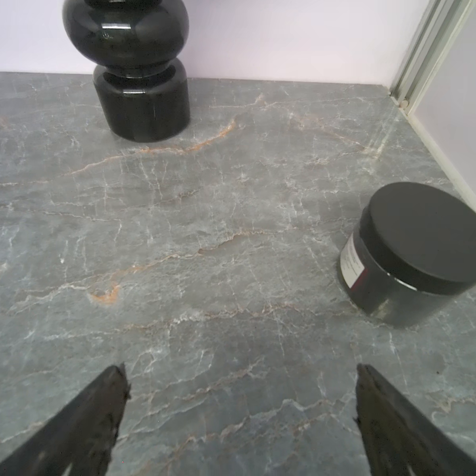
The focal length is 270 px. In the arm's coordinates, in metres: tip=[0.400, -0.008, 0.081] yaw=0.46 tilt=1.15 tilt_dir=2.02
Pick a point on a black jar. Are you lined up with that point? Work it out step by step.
Black jar: pixel (418, 251)
Spot straight below the gripper: (233, 414)
Gap right in the picture ~ 0.098 m
Gap up in the picture ~ 0.065 m
Picture right, in the arm's axes = (cos(yaw), sin(yaw)) = (cos(0.46), sin(0.46)) = (0.896, 0.444)
Picture up, in the arm's axes = (-sin(yaw), cos(yaw)) = (-0.444, 0.896)
Move = gap right * picture right + gap up * picture up = 0.098 * (0.896, 0.444) + 0.065 * (-0.444, 0.896) = (0.059, 0.102) m
New position = tip + move = (0.400, -0.008) + (0.059, 0.102) = (0.459, 0.094) m
Distance to move = sqrt(0.059**2 + 0.102**2) = 0.118 m
Lined up (within 0.02 m)? 0.118 >= 0.02, so no
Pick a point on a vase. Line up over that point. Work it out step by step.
Vase: pixel (138, 83)
Spot straight below the gripper: (233, 414)
Gap right in the picture ~ -0.093 m
Gap up in the picture ~ 0.232 m
Picture right, in the arm's axes = (cos(yaw), sin(yaw)) = (cos(0.46), sin(0.46)) = (0.896, 0.444)
Picture up, in the arm's axes = (-sin(yaw), cos(yaw)) = (-0.444, 0.896)
Move = gap right * picture right + gap up * picture up = -0.093 * (0.896, 0.444) + 0.232 * (-0.444, 0.896) = (-0.186, 0.167) m
New position = tip + move = (0.400, -0.008) + (-0.186, 0.167) = (0.214, 0.159) m
Distance to move = sqrt((-0.186)**2 + 0.167**2) = 0.250 m
Lined up before moving (within 0.02 m)? 0.250 >= 0.02, so no
